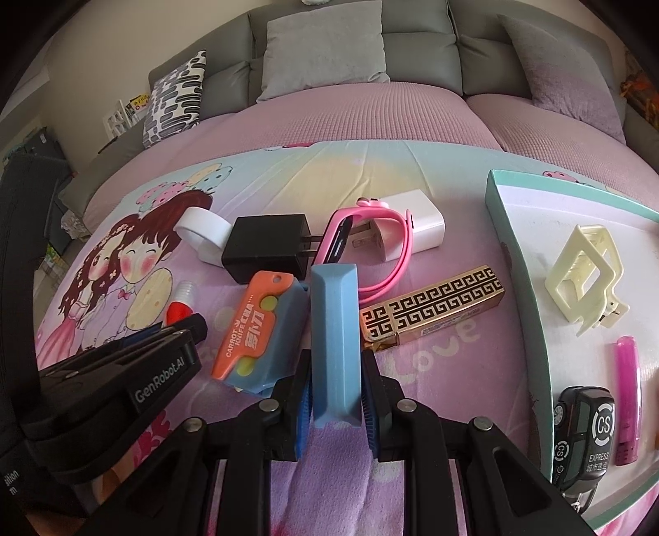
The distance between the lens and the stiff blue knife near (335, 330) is 9.2 centimeters.
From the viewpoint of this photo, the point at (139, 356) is 7.2 centimeters away.
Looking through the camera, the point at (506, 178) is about 14.3 centimeters away.
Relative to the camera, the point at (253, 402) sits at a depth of 12.1 centimeters.
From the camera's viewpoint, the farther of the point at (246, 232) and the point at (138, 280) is the point at (138, 280).
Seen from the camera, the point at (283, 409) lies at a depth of 7.6 centimeters.
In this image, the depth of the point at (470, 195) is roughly 17.8 centimeters.
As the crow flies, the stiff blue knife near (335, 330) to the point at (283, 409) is 3.4 centimeters.
